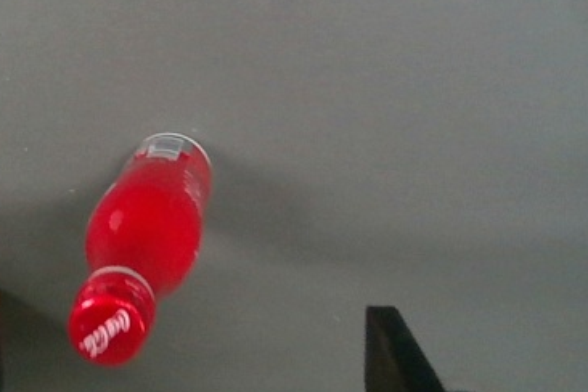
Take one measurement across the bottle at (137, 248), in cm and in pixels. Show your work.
True size ≈ 5.0 cm
Edges: (90, 218), (184, 278)
Apparent size = √((184 − 90)² + (278 − 218)²) = 112 px
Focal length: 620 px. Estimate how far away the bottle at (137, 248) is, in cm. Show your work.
Distance from the camera = focal length × true size ÷ apparent size = 620 × 5.0 ÷ 112 = 27.7 cm
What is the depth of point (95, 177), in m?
0.39
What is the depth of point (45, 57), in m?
0.38
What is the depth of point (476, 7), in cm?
36.9
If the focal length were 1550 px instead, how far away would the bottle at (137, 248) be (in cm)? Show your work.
Distance from the camera = focal length × true size ÷ apparent size = 1550 × 5.0 ÷ 112 = 69.2 cm
